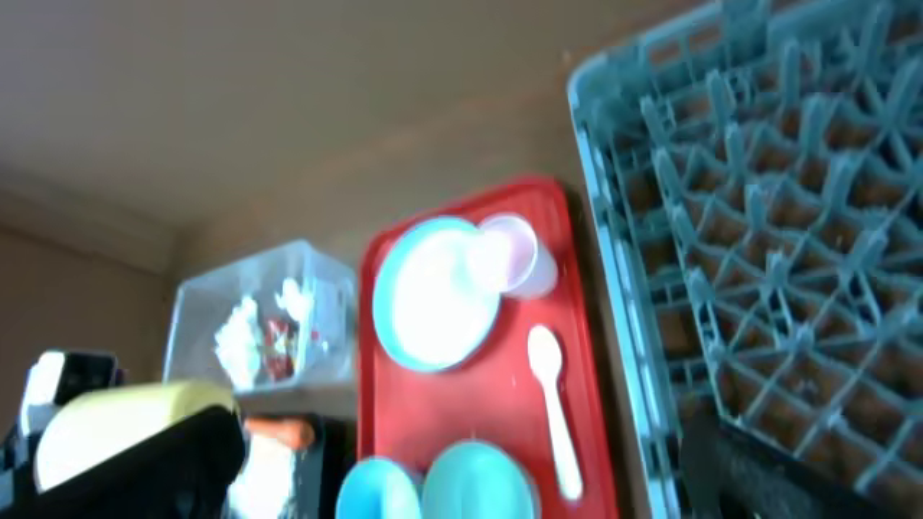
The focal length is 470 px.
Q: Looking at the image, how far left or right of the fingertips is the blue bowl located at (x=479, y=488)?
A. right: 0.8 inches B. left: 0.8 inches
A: A
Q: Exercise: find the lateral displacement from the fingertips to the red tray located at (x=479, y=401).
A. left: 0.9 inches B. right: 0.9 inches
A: B
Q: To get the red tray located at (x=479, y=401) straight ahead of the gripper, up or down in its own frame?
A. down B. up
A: A
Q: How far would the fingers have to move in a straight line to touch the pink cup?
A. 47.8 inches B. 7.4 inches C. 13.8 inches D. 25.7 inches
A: C
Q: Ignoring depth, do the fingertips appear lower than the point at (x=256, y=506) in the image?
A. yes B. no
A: B
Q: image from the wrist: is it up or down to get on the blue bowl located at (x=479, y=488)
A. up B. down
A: B
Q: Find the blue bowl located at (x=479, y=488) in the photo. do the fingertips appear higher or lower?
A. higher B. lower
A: A
